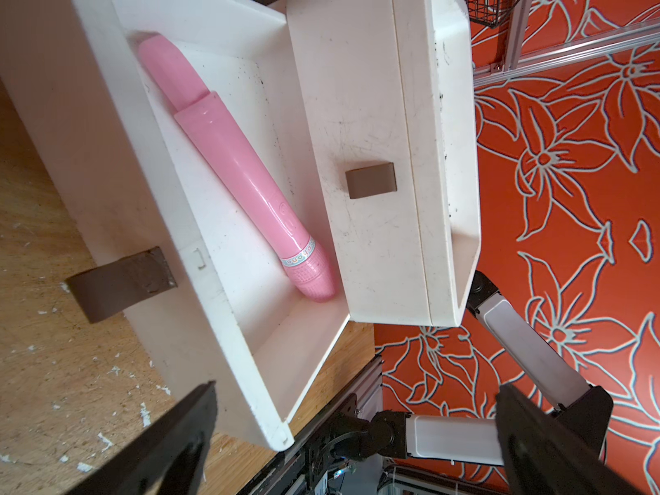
1. Which is at less depth: the pink microphone located at <239, 167> or pixel <623, 140>? Answer in a sentence.
In the depth comparison of the pink microphone located at <239, 167> and pixel <623, 140>, the closer one is the pink microphone located at <239, 167>.
2. Pixel <615, 265> — depth? Answer in a sentence.
Pixel <615, 265> appears at a camera distance of 58 cm.
3. Would you say pixel <623, 171> is behind pixel <463, 110>, depth-wise, from the camera's view? Answer yes or no.
yes
4. Give the 3D distance separating pixel <623, 171> and pixel <615, 265>. Answer in a sentence.
A straight line from pixel <623, 171> to pixel <615, 265> would be 20 cm long.
5. how far away is pixel <519, 311> from the camera in this shot
Answer in a sentence.
The depth of pixel <519, 311> is 67 cm.
6. How far does pixel <220, 30> lie from the point of view of this shot? Answer in a sentence.
Measured from the camera, pixel <220, 30> is 19 cm away.
